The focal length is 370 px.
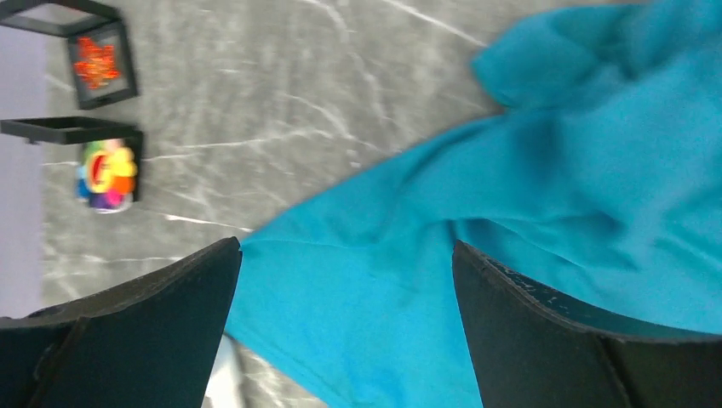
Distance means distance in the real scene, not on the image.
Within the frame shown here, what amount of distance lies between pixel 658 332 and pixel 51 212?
50.4 centimetres

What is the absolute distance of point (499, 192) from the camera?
0.242 m

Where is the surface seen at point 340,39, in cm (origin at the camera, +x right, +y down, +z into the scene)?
(-1.6, -13.6, 29.7)

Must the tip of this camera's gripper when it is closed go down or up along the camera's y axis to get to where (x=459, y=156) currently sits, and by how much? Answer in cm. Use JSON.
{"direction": "up", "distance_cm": 5.0}

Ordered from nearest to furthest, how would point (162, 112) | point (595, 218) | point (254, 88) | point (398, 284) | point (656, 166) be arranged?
point (656, 166)
point (595, 218)
point (398, 284)
point (254, 88)
point (162, 112)

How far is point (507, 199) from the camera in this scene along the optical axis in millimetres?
243

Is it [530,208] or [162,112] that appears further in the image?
[162,112]

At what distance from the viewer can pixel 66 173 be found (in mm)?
381

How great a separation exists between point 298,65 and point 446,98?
126 millimetres

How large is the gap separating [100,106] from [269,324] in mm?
269

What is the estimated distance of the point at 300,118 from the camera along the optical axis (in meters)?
0.311

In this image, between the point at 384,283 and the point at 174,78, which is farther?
the point at 174,78

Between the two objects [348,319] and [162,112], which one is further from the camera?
[162,112]

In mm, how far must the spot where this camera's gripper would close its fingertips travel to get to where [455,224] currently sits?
128

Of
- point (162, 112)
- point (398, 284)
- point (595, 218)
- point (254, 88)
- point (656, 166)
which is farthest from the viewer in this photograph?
point (162, 112)

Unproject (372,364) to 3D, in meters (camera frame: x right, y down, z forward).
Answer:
(0.010, 0.130, 0.301)

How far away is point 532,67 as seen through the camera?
0.252m

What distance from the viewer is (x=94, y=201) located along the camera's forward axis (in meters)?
0.338

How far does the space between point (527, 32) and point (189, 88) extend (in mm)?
285

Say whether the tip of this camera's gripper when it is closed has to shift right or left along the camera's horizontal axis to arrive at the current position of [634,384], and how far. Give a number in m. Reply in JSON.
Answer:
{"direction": "right", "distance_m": 0.047}

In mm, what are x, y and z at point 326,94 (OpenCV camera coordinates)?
(-28, -92, 304)

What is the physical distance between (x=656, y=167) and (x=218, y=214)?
0.317 meters

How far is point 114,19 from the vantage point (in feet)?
1.110

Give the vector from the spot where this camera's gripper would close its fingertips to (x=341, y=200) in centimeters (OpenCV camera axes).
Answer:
(-0.9, -2.2, 15.1)

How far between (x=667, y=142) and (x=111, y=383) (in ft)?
0.675

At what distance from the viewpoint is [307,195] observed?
31.5 centimetres

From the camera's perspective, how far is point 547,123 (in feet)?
0.778
